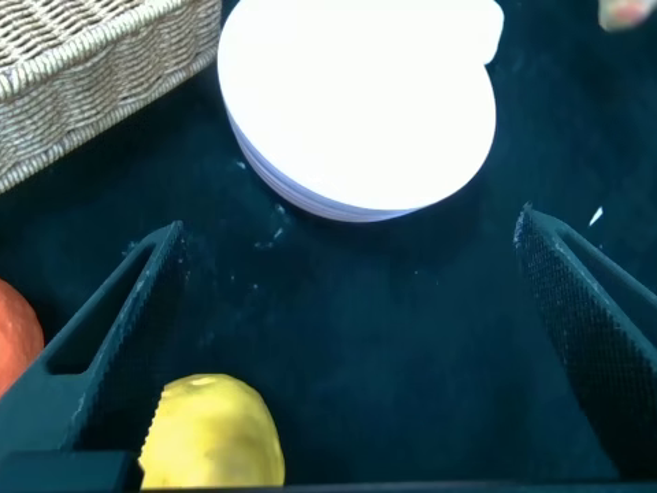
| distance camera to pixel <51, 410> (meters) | 0.06 |
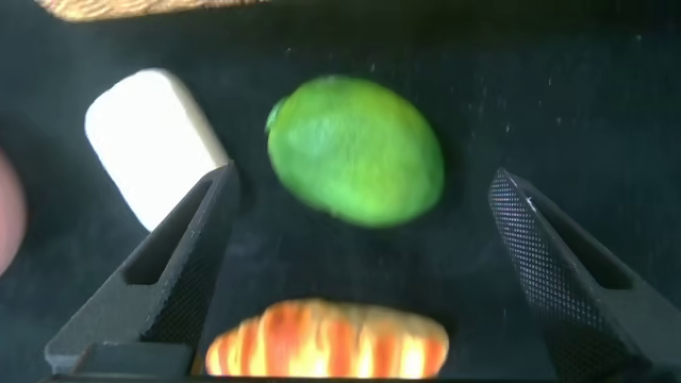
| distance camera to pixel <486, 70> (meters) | 0.17 |
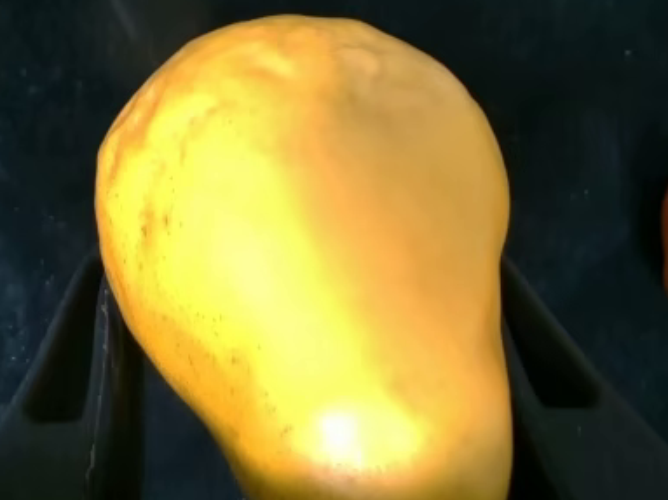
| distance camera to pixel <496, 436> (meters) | 0.07 |
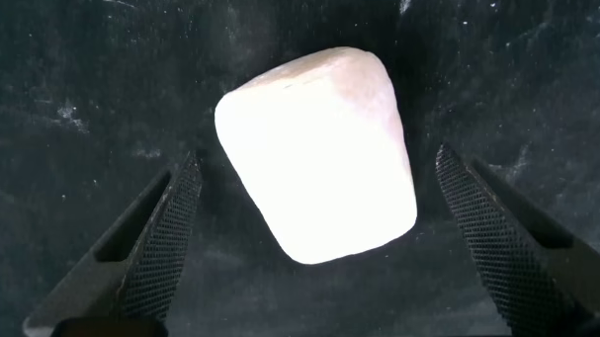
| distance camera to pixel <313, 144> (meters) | 0.10 |
